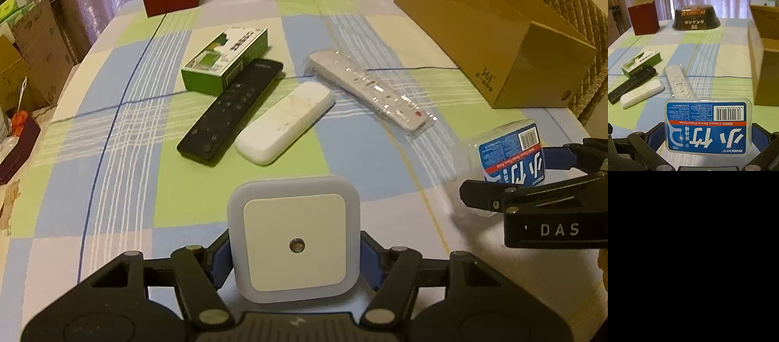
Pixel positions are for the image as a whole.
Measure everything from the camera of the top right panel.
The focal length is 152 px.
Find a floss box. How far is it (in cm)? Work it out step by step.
Pixel: (708, 126)
Edge pixels: (708, 154), (708, 99)
Size in pixels = 154 − 99 = 55 px
Real size ≈ 4.5 cm
Depth = focal length × real size / size in pixels = 152 × 4.5 / 55 = 12.4 cm
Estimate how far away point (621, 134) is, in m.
0.258
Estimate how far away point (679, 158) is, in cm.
22.5
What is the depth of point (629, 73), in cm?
36.5
